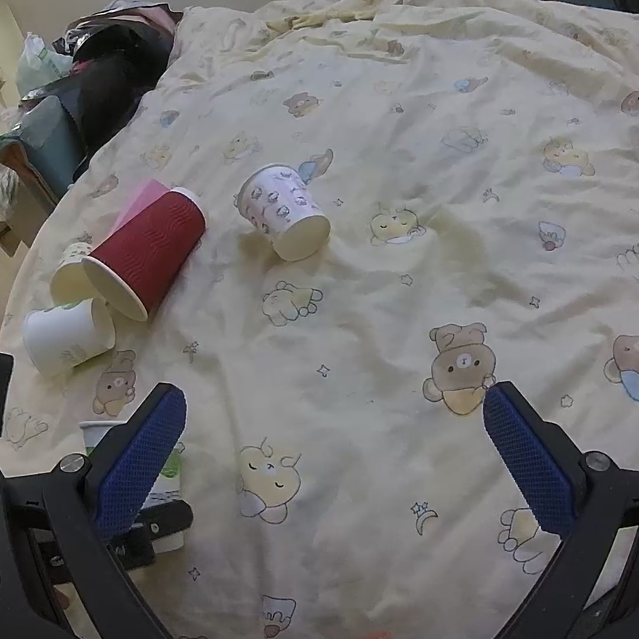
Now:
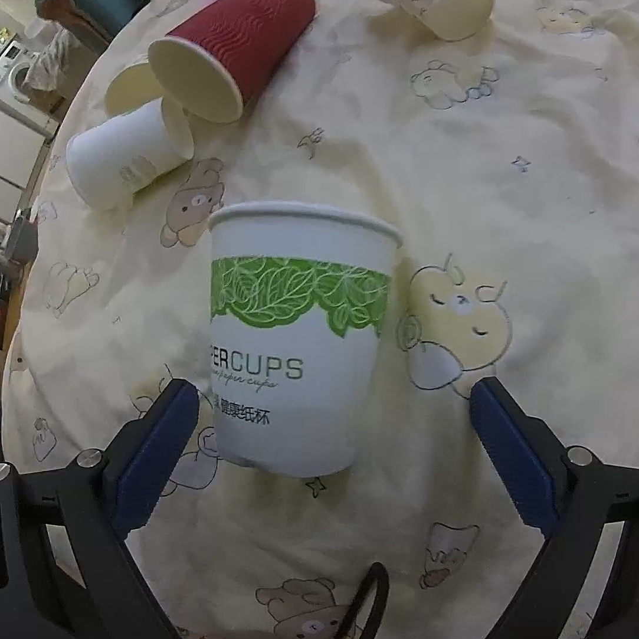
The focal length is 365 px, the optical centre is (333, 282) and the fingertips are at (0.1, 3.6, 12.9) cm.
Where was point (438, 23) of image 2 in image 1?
[283, 251]
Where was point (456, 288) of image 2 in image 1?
[267, 459]
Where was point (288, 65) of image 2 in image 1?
[181, 279]
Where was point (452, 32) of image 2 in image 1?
[296, 255]
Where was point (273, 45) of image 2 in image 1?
[169, 263]
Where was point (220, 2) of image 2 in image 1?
[129, 226]
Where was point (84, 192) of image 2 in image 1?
[36, 362]
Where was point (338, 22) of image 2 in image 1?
[220, 238]
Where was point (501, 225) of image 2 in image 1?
[302, 416]
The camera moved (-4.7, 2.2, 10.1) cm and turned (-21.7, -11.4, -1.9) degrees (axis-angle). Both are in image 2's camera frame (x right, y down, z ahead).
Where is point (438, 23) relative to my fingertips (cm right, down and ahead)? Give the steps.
Same point in image 1: (283, 251)
Lens distortion: too large to triangulate
Estimated depth ≈ 18.1 cm
Right of the camera ≈ 6.6 cm
Down from the camera ≈ -16.4 cm
Offset = (right, down, depth) - fingertips = (6.6, -16.4, 18.1) - (0.1, 3.6, 12.9) = (6.5, -20.0, 5.2) cm
Between the fingers? no
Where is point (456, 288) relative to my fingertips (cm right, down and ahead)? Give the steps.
Same point in image 1: (267, 459)
Lens distortion: too large to triangulate
Estimated depth ≈ 13.6 cm
Right of the camera ≈ 4.8 cm
Down from the camera ≈ 0.2 cm
Offset = (right, down, depth) - fingertips = (4.8, 0.2, 13.6) - (0.1, 3.6, 12.9) = (4.7, -3.4, 0.7) cm
Between the fingers? no
